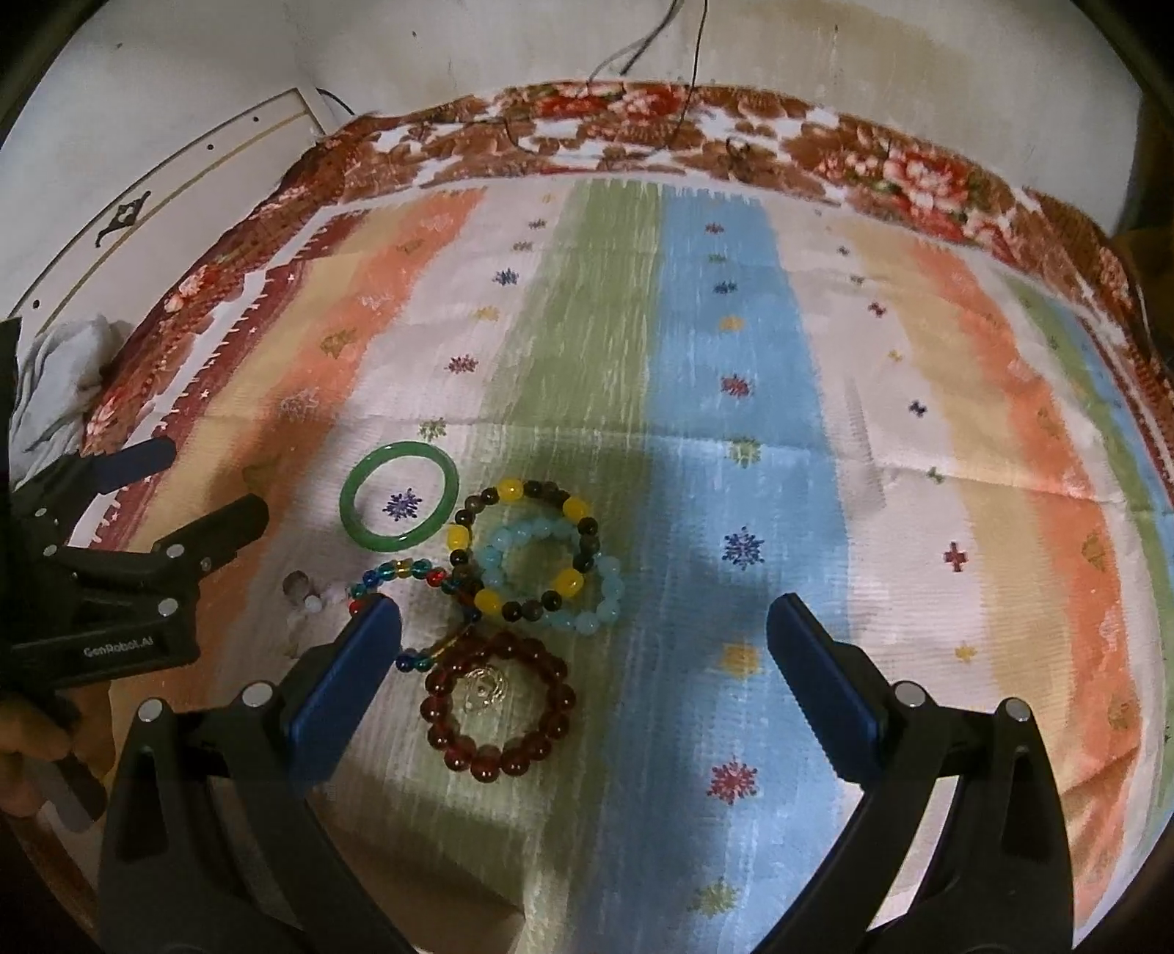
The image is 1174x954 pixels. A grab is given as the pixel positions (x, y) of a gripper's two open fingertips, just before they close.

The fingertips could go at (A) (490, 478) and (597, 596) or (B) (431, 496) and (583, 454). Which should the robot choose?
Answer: A

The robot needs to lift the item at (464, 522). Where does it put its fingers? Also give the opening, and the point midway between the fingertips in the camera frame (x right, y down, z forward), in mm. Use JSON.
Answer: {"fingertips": [[440, 580], [599, 509]], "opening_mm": 90, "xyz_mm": [-34, 36, 224]}

